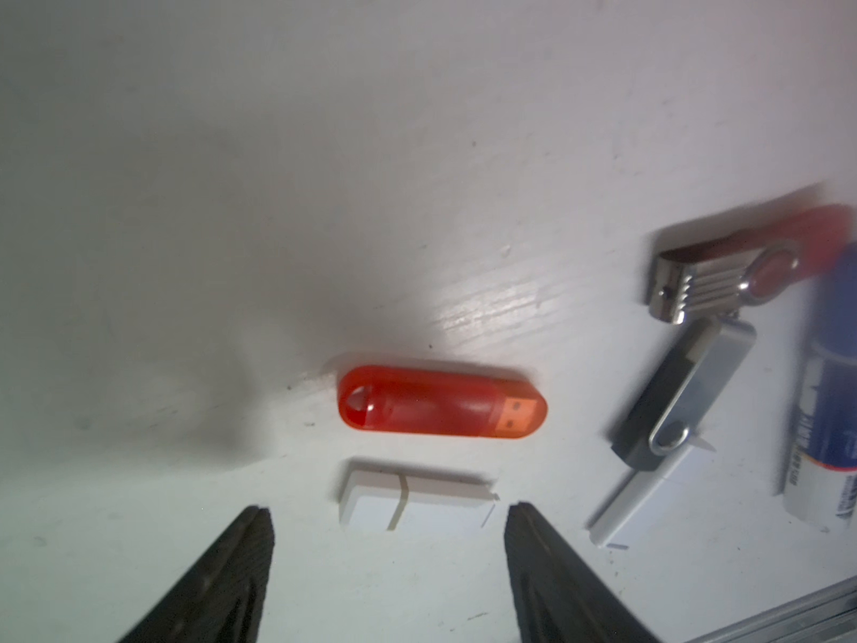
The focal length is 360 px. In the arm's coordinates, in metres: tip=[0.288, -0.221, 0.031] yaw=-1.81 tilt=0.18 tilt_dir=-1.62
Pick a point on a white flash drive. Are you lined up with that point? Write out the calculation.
White flash drive: pixel (412, 503)
Spot straight below the gripper: (382, 450)
Error right in the image ≈ 0.008 m
Error up in the image ≈ -0.018 m
Image right, in the arm's axes = (cos(yaw), sin(yaw)) = (cos(-1.81), sin(-1.81)) = (-0.237, -0.972)
Image up, in the arm's axes = (-sin(yaw), cos(yaw)) = (0.972, -0.237)
Move = error right × image right + error up × image up = 0.008 × (-0.237, -0.972) + (-0.018) × (0.972, -0.237) = (-0.019, -0.004) m
New position = tip + move = (0.288, -0.221) + (-0.019, -0.004) = (0.269, -0.225) m
Distance to move = √((-0.019)² + (-0.004)²) = 0.019 m
Lined up (within 0.02 m)? 0.019 < 0.02, so yes
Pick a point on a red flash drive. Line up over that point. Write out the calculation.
Red flash drive: pixel (441, 402)
Spot straight below the gripper: (382, 450)
Error right in the image ≈ 0.015 m
Error up in the image ≈ 0.022 m
Image right, in the arm's axes = (cos(yaw), sin(yaw)) = (cos(-1.81), sin(-1.81)) = (-0.237, -0.972)
Image up, in the arm's axes = (-sin(yaw), cos(yaw)) = (0.972, -0.237)
Move = error right × image right + error up × image up = 0.015 × (-0.237, -0.972) + 0.022 × (0.972, -0.237) = (0.018, -0.020) m
New position = tip + move = (0.288, -0.221) + (0.018, -0.020) = (0.306, -0.241) m
Distance to move = √(0.018² + (-0.020)²) = 0.027 m
Lined up before the move (within 0.02 m)? 0.027 ≥ 0.02, so no
